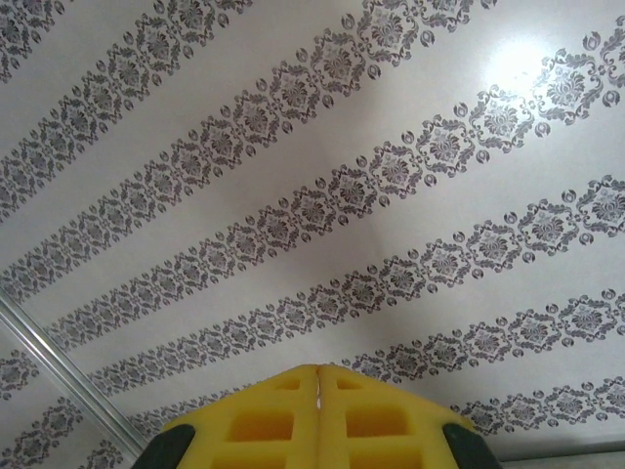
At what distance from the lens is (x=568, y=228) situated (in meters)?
0.417

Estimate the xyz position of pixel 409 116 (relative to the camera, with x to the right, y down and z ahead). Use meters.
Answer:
(0.105, -0.132, 0.415)

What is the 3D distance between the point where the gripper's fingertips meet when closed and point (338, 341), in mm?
511

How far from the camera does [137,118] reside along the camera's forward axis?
0.512 m

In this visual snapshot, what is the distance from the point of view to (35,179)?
2.005ft

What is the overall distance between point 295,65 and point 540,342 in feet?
1.495

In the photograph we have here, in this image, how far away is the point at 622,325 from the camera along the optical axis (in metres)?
0.449

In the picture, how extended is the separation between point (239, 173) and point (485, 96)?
0.303m

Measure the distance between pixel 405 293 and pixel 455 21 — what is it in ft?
1.050

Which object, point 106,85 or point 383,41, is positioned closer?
point 383,41

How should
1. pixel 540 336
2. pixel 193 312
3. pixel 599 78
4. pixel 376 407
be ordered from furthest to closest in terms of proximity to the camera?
pixel 193 312 > pixel 540 336 > pixel 599 78 > pixel 376 407

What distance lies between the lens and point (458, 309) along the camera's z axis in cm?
50.3

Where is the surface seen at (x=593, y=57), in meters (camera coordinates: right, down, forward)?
(0.255, -0.165, 0.345)

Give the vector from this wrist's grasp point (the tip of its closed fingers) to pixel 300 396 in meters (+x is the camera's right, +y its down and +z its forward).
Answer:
(-0.003, -0.005, -0.020)

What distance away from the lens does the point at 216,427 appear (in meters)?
0.063

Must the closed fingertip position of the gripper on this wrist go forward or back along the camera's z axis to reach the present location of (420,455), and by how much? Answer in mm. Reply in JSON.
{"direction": "back", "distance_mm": 35}

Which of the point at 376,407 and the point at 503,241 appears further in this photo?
the point at 503,241

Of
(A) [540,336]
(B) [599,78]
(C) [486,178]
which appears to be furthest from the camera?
(A) [540,336]

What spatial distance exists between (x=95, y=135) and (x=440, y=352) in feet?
1.904

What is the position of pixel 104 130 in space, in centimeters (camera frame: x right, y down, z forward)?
(-29.2, -15.2, 53.5)

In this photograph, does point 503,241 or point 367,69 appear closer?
point 367,69

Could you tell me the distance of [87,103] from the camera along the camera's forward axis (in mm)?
523

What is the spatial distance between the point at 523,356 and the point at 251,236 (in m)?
0.402

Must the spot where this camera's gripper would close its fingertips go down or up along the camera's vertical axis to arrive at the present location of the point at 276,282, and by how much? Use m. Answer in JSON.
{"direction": "down", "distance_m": 0.030}

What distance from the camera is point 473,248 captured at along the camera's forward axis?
1.509ft

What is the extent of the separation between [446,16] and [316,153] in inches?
7.63

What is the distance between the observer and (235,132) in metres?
0.482
